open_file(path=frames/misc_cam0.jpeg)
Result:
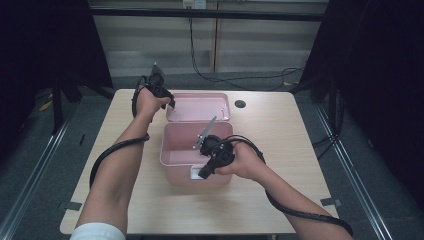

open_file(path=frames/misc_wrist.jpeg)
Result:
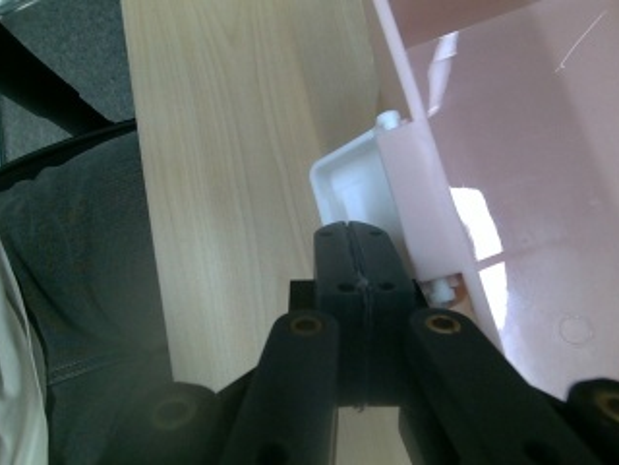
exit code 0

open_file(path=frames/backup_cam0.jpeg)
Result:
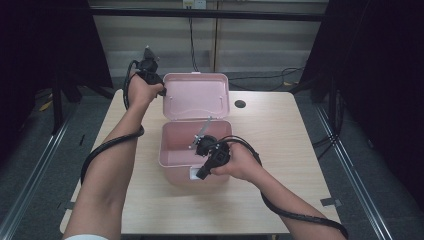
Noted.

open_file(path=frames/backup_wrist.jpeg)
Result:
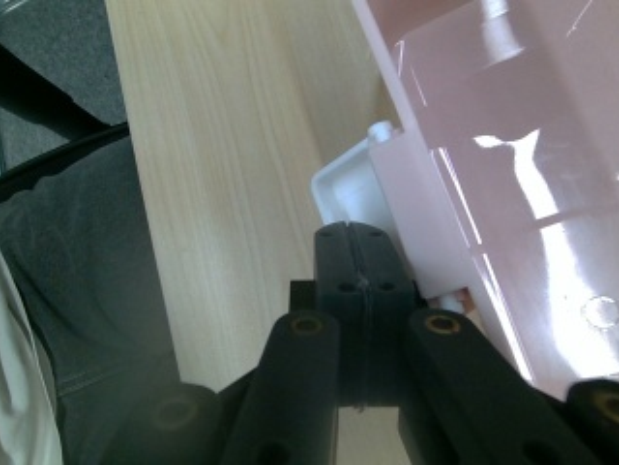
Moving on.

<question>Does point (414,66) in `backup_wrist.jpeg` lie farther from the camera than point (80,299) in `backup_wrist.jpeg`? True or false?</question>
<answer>false</answer>
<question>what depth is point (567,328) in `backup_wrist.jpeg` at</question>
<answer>18cm</answer>
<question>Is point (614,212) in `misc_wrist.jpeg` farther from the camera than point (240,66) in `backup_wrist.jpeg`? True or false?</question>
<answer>false</answer>
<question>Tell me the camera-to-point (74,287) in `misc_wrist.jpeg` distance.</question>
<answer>33cm</answer>
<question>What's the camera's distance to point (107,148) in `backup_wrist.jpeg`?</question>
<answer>36cm</answer>
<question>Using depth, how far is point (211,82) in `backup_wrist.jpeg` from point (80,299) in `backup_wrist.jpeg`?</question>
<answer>21cm</answer>
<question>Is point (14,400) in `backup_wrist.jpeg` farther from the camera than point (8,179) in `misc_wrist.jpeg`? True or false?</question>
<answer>false</answer>
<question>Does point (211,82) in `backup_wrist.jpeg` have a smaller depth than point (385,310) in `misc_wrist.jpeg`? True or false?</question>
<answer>false</answer>
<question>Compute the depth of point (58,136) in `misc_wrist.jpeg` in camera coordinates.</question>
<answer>107cm</answer>
